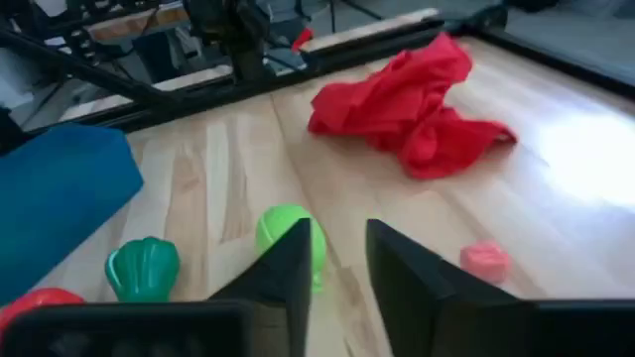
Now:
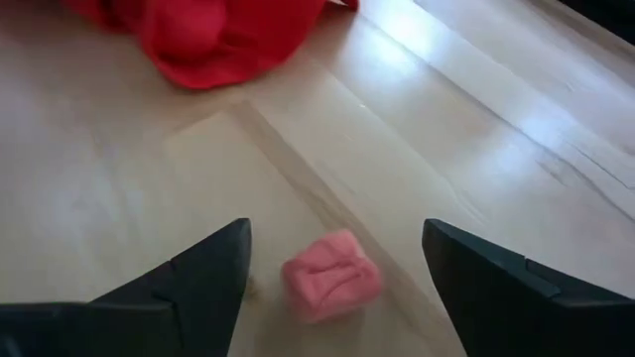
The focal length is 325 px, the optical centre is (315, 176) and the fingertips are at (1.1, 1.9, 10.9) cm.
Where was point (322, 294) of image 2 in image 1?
[480, 259]
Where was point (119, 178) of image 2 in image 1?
[385, 213]
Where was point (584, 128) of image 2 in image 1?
out of view
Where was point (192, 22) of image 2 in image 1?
[424, 148]
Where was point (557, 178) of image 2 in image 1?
out of view
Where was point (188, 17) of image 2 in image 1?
[422, 146]
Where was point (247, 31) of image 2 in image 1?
[448, 152]
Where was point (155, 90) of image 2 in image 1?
[401, 178]
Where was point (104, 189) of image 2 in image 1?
[379, 216]
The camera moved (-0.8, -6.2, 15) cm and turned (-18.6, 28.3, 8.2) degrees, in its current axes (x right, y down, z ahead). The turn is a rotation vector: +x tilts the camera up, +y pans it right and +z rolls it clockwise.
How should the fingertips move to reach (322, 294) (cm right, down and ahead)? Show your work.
Same point in image 1: (480, 259)
Lens distortion: small
Without the rotation = (480, 259) rotated by (18.6, -28.3, -8.2) degrees = (307, 137)
Shift in y = 137 - 294 = -157 px
Pixels from centre = 137 - 176 = -39 px
Depth = (focal length * move down - pixels from centre * move ahead) / shift = (325 * (-6.2) - (-39) * 15) / (-157) = (-2015 - (-585)) / (-157) = -1430 / (-157) = 9.1 cm
Right of the camera = (x - centre x) * depth / focal length = (322 - 315) * 9.1 / 325 = 0.2 cm
Down from the camera = (y - centre y) * depth / focal length = (294 - 176) * 9.1 / 325 = 3.3 cm
From the fingertips = (right, down, depth) - fingertips = (0.2, 3.3, 9.1) - (1.1, 1.9, 10.9) = (-0.9, 1.4, -1.8) cm
Between the fingers? yes
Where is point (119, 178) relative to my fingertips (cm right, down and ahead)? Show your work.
Same point in image 1: (385, 213)
Lens distortion: small
Without the rotation = (385, 213) rotated by (18.6, -28.3, -8.2) degrees = (216, 105)
Shift in x = 216 - 119 = 97 px
Pixels from centre = 216 - 315 = -99 px
Depth = (focal length * move right - pixels from centre * move ahead) / shift = (325 * (-0.8) - (-99) * 15) / 97 = (-260 - (-1485)) / 97 = 1225 / 97 = 12.6 cm
Right of the camera = (x - centre x) * depth / focal length = (119 - 315) * 12.6 / 325 = -7.6 cm
Down from the camera = (y - centre y) * depth / focal length = (178 - 176) * 12.6 / 325 = 0.1 cm
From the fingertips = (right, down, depth) - fingertips = (-7.6, 0.1, 12.6) - (1.1, 1.9, 10.9) = (-8.7, -1.8, 1.7) cm
Between the fingers? no
